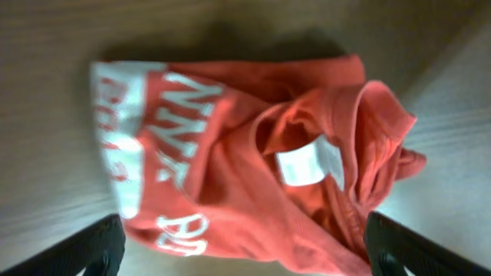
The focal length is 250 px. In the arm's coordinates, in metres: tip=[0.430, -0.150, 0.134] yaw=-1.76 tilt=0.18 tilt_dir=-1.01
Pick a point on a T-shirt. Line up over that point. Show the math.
T-shirt: at (256, 157)
Where the gripper would land: (227, 138)
Offset right in the picture ≈ 0.022 m
Offset up in the picture ≈ -0.012 m
Picture right, in the arm's axes = (cos(yaw), sin(yaw)) = (cos(-1.76), sin(-1.76)) = (-0.188, -0.982)
Picture up, in the arm's axes = (-sin(yaw), cos(yaw)) = (0.982, -0.188)
Move = offset right × picture right + offset up × picture up = 0.022 × (-0.188, -0.982) + (-0.012) × (0.982, -0.188) = (-0.016, -0.019) m
Target = tip + move = (0.430, -0.150) + (-0.016, -0.019) = (0.414, -0.169) m
Distance to move = √((-0.016)² + (-0.019)²) = 0.025 m
Lined up to begin with (within 0.02 m)? 0.025 ≥ 0.02, so no
